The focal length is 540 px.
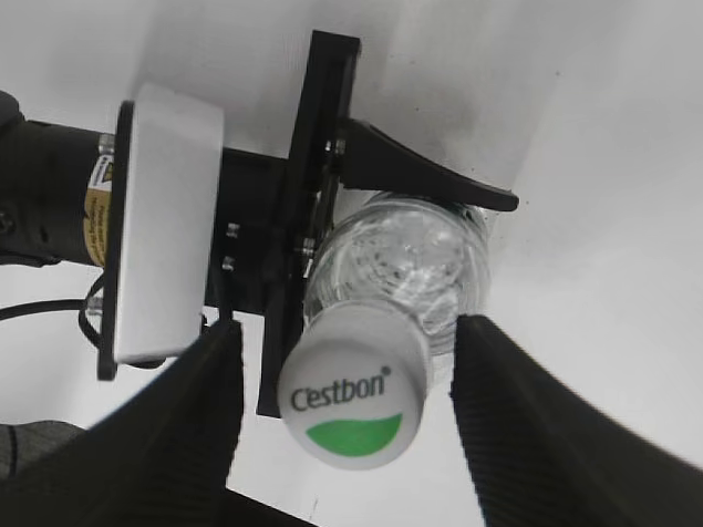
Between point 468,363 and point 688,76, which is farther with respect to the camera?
point 688,76

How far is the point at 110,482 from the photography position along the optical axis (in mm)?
66

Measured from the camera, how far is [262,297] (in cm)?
20.4

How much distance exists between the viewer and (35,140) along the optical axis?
20.8 centimetres

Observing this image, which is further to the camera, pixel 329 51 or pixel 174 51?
pixel 174 51

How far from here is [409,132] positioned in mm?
266

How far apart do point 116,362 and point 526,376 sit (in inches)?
4.31

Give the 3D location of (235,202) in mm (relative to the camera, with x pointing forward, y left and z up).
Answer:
(191, 41, 22)

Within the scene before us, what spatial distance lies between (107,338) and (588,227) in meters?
0.212

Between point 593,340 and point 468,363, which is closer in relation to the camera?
point 468,363

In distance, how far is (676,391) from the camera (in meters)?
0.267

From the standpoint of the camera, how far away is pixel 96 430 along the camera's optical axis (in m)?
0.078

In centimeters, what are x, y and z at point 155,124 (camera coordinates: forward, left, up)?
(13.2, 4.8, 3.4)

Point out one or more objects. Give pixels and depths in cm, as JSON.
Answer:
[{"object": "white cap", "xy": [353, 386], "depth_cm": 11.3}, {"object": "bottle", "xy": [402, 259], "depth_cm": 16.8}]

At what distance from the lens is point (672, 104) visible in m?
0.233

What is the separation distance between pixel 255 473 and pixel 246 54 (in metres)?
0.251

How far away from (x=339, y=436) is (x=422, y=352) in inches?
0.98

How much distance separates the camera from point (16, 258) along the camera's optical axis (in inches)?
8.87
